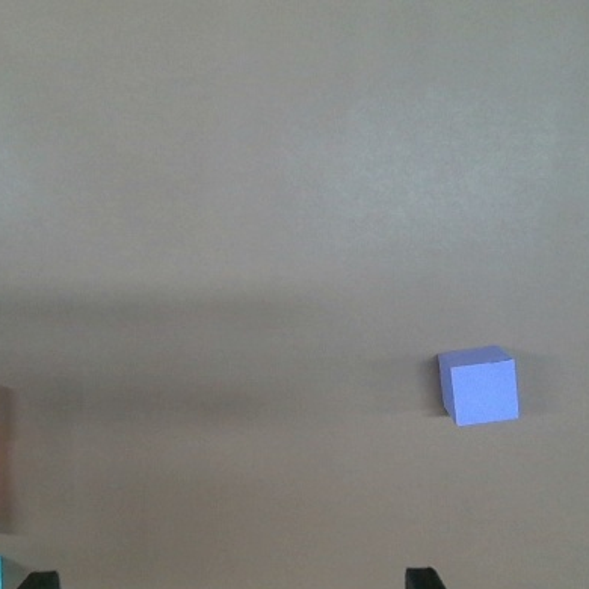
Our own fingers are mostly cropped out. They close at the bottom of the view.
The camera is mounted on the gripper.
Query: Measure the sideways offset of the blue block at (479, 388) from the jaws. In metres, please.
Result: 0.21m right
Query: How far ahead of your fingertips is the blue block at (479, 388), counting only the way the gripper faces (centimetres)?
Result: 38cm
